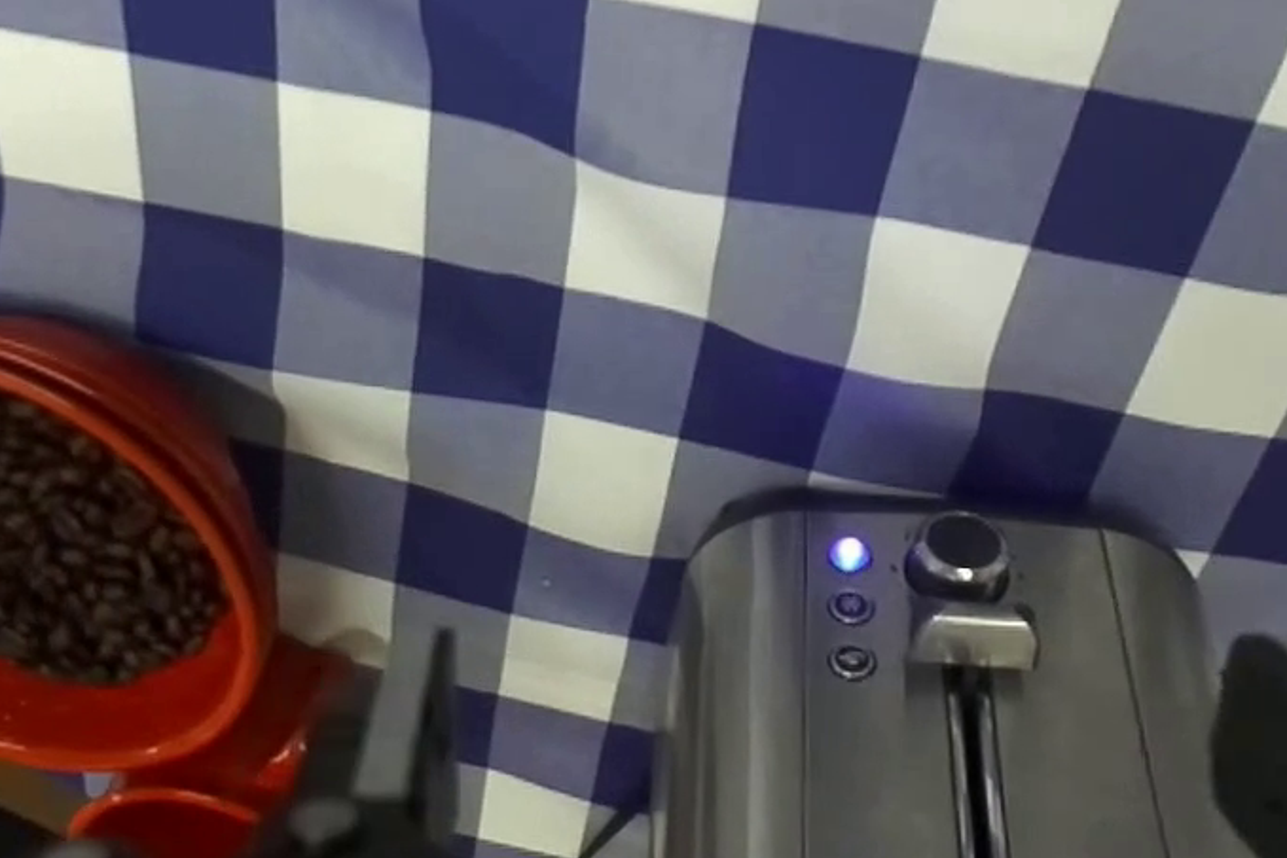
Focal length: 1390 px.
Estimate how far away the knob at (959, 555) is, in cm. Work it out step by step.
True size ≈ 2.6 cm
Edge pixels: (907, 549), (1009, 562)
Size in pixels = √((1009 - 907)² + (562 - 549)²) = 103 px
Distance from the camera = focal length · true size / size in pixels = 1390 · 2.6 / 103 = 35.1 cm
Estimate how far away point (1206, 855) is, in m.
0.318
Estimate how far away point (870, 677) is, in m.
0.351
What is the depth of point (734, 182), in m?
0.354
